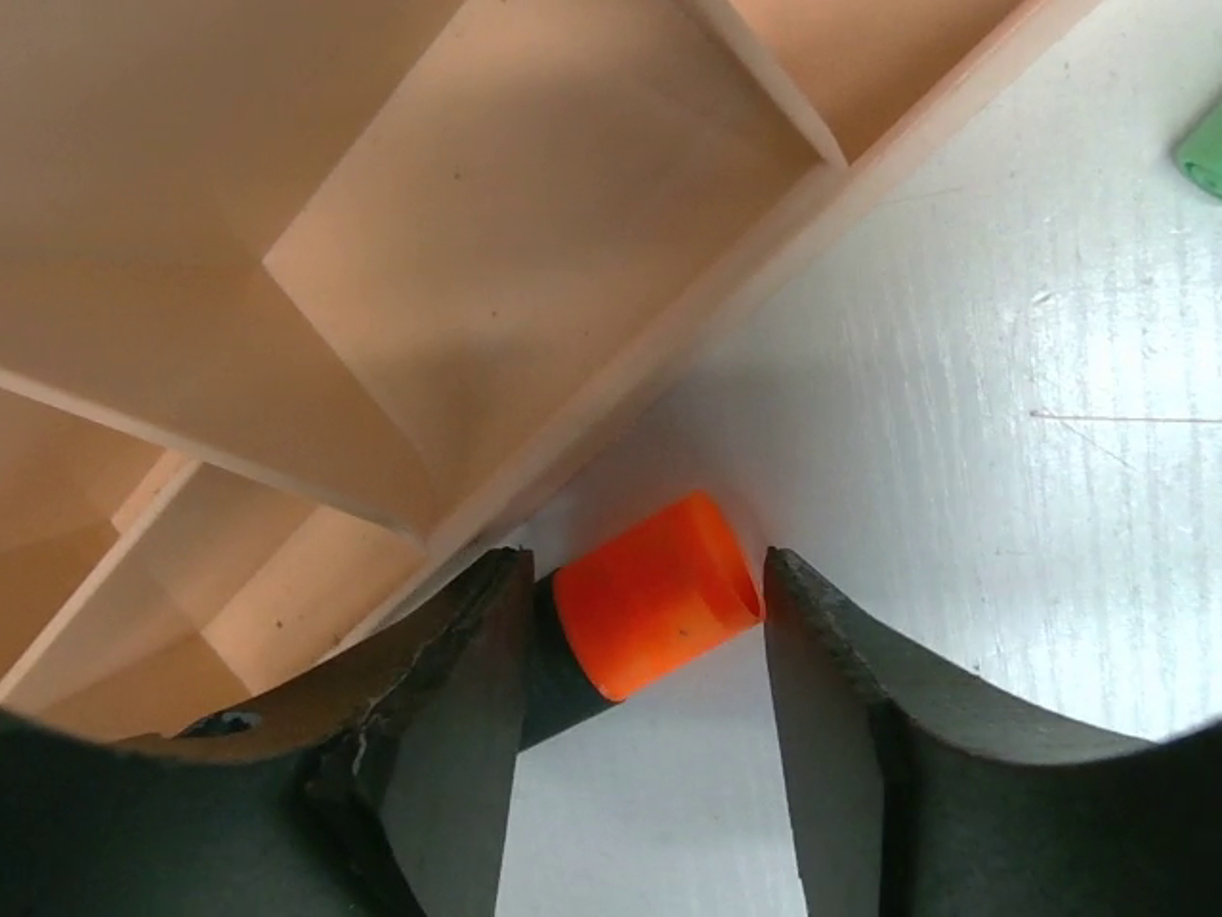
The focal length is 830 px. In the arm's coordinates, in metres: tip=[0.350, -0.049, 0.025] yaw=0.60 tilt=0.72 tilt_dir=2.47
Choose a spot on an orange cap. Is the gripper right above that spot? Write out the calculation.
Orange cap: pixel (653, 593)
Going straight down, the gripper lands at: (649, 568)
Error right in the image ≈ 0.003 m
Error up in the image ≈ -0.002 m
Image right, in the arm's axes = (cos(yaw), sin(yaw)) = (cos(0.60), sin(0.60)) = (0.825, 0.565)
Image up, in the arm's axes = (-sin(yaw), cos(yaw)) = (-0.565, 0.825)
Move = error right × image right + error up × image up = 0.003 × (0.825, 0.565) + (-0.002) × (-0.565, 0.825) = (0.004, 0.000) m
New position = tip + move = (0.350, -0.049) + (0.004, 0.000) = (0.354, -0.049) m
Distance to move = √(0.004² + 0.000²) = 0.004 m
Lined up (within 0.02 m)? 0.004 < 0.02, so yes
